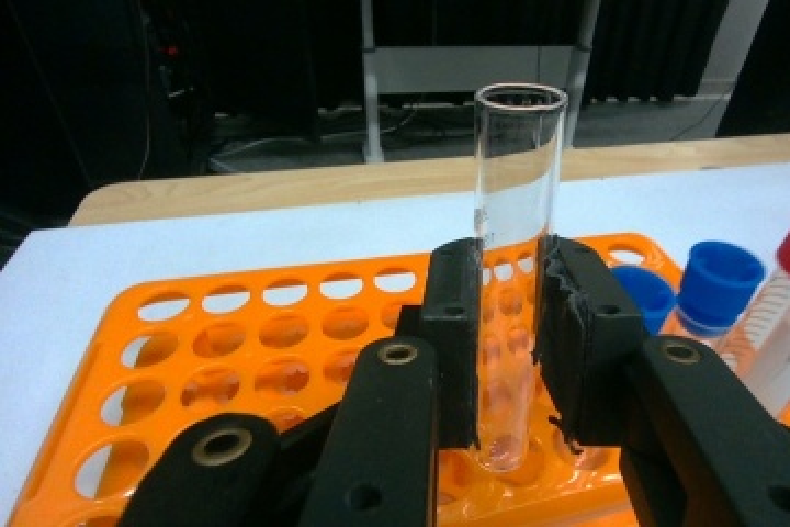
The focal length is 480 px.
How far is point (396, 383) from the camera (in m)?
0.065
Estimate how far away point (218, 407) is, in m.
0.152
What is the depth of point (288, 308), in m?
0.186
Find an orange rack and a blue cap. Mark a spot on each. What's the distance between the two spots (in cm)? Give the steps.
Orange rack: at (238, 341), depth ≈ 17.8 cm
Blue cap: at (725, 271), depth ≈ 10.9 cm
Gap across the image ≈ 14.7 cm
Depth gap = 17.8 - 10.9 = 6.9 cm
Distance = sqrt(gap across the image^2 + depth gap^2) = sqrt(14.7^2 + 6.9^2) = 16.2 cm
